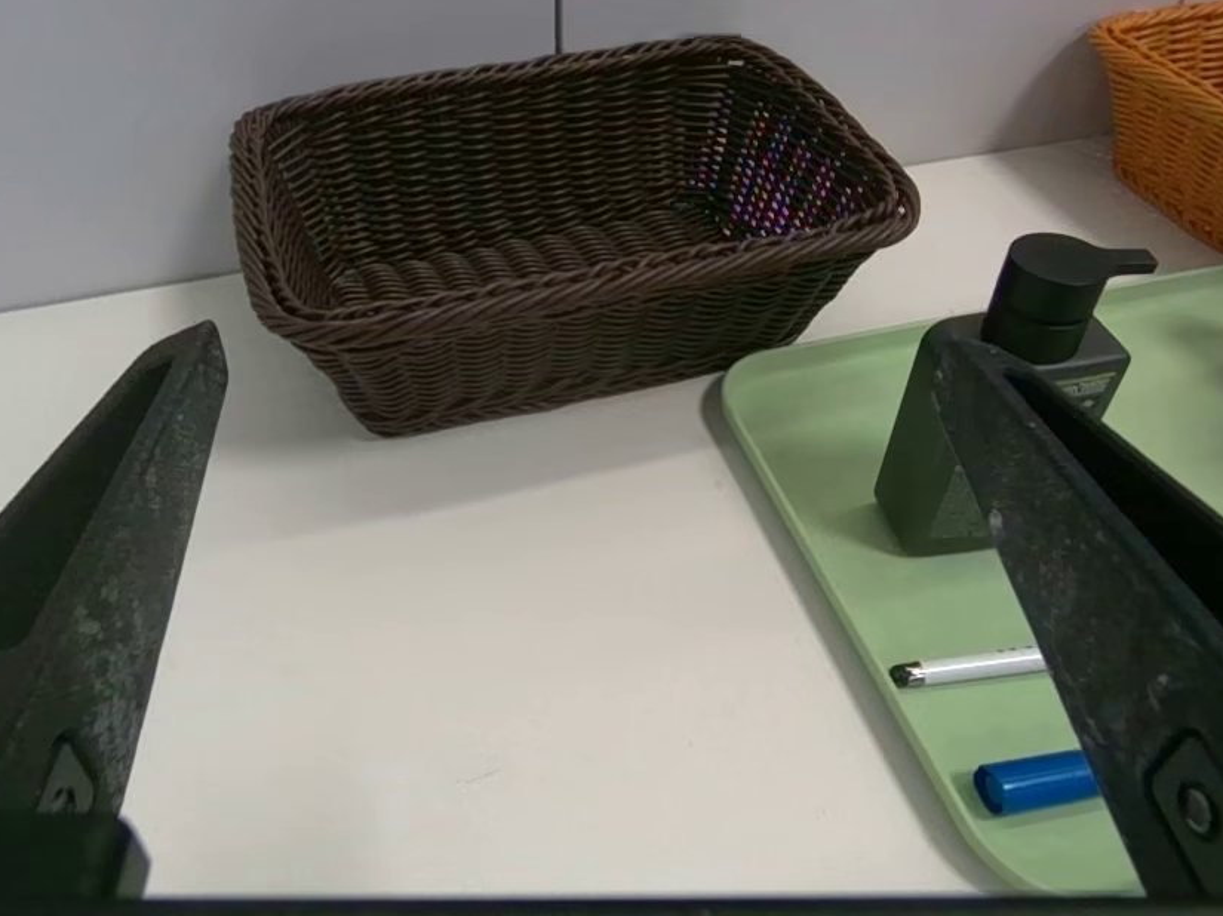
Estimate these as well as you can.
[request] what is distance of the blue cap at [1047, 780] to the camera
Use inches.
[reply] 12.1
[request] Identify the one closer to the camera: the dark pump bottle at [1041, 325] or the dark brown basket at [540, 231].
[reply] dark pump bottle
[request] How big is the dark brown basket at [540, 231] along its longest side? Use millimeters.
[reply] 294
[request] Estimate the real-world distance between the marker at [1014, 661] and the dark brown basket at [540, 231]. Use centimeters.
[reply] 33.6
